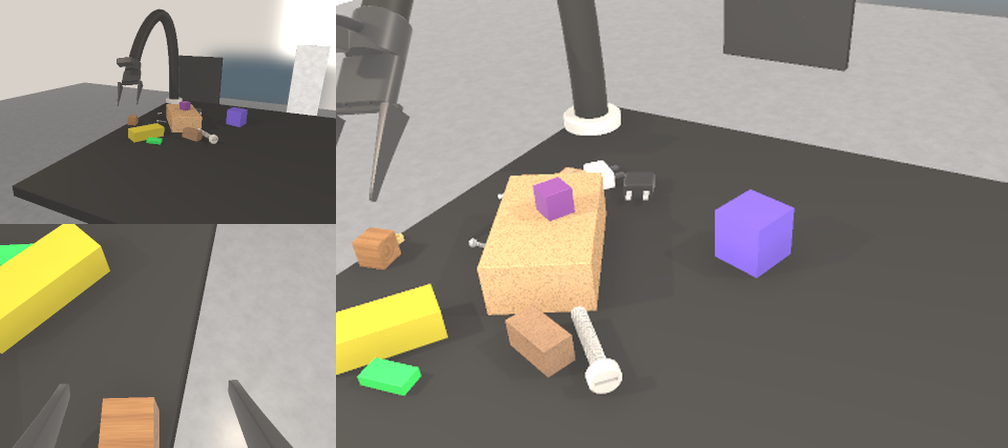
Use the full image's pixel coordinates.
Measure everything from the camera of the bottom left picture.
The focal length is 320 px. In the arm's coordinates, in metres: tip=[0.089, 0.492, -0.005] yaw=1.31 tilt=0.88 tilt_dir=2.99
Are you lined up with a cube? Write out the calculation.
Cube: pixel (130, 430)
Where the gripper would land, going straight down: (164, 424)
Offset right in the picture ~ -0.017 m
Offset up in the picture ~ -0.009 m
Picture right, in the arm's axes = (cos(yaw), sin(yaw)) = (cos(1.31), sin(1.31)) = (0.258, 0.966)
Picture up, in the arm's axes = (-sin(yaw), cos(yaw)) = (-0.966, 0.258)
Move = offset right * picture right + offset up * picture up = -0.017 * (0.258, 0.966) + (-0.009) * (-0.966, 0.258) = (0.004, -0.019) m
Goal = tip + move = (0.089, 0.492) + (0.004, -0.019) = (0.093, 0.473) m
Distance to move = sqrt(0.004**2 + (-0.019)**2) = 0.019 m
Lined up (within 0.02 m)? 0.019 < 0.02, so yes
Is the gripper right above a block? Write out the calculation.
Block: pixel (33, 286)
Where the gripper would land, going straight down: (164, 424)
Offset right in the picture ~ -0.097 m
Offset up in the picture ~ 0.103 m
Picture right, in the arm's axes = (cos(yaw), sin(yaw)) = (cos(1.31), sin(1.31)) = (0.258, 0.966)
Picture up, in the arm's axes = (-sin(yaw), cos(yaw)) = (-0.966, 0.258)
Move = offset right * picture right + offset up * picture up = -0.097 * (0.258, 0.966) + 0.103 * (-0.966, 0.258) = (-0.125, -0.067) m
Goal = tip + move = (0.089, 0.492) + (-0.125, -0.067) = (-0.036, 0.425) m
Distance to move = sqrt((-0.125)**2 + (-0.067)**2) = 0.142 m
Lined up (within 0.02 m)? 0.142 >= 0.02, so no
